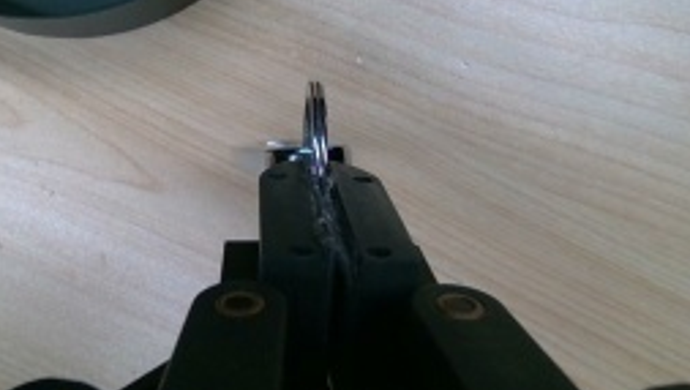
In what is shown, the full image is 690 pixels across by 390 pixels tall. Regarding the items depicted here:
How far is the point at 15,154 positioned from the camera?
17.8 cm

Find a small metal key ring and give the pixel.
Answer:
(315,118)

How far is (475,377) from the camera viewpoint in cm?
6.3

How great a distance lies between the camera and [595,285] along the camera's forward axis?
7.78 inches

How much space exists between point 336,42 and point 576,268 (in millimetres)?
103

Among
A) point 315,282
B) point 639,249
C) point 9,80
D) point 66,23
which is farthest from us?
point 639,249

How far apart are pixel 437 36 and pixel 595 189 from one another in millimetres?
68

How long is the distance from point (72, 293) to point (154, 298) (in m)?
0.03

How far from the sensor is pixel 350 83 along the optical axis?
18.6cm

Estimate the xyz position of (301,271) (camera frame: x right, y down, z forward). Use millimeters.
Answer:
(-6, 10, 81)

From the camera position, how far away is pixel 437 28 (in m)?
0.19

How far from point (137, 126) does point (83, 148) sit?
19mm

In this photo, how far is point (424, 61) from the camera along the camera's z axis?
18.8cm

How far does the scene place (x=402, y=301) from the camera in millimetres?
82

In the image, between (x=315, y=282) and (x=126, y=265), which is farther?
(x=126, y=265)

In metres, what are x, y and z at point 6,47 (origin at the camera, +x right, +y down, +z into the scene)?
(-0.108, -0.047, 0.176)

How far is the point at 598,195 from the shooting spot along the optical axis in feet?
0.64

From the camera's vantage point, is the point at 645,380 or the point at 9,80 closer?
the point at 9,80
